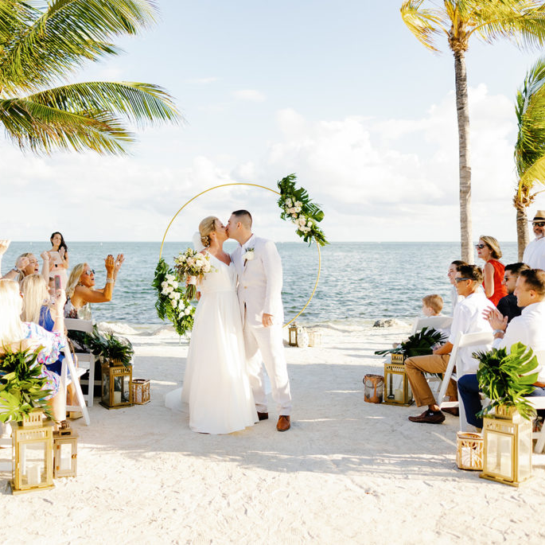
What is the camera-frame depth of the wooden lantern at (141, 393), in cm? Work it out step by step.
Edges: (141, 378), (141, 404)
Real size across the view ≈ 31.3 cm
Apparent size = 404 - 378 = 26 px
Focal length ≈ 580 px
Depth = focal length × real size / apparent size = 580 × 31.3 / 26 = 698.2 cm
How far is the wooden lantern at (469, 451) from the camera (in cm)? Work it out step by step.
Edges: (469, 431), (469, 470)
Real size across the view ≈ 30.2 cm
Apparent size = 470 - 431 = 39 px
Depth = focal length × real size / apparent size = 580 × 30.2 / 39 = 449.1 cm
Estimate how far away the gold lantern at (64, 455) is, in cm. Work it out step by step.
Edges: (65, 427), (64, 477)
Real size across the view ≈ 38.0 cm
Apparent size = √((65 - 64)² + (477 - 427)²) = 50 px
Depth = focal length × real size / apparent size = 580 × 38.0 / 50 = 440.8 cm
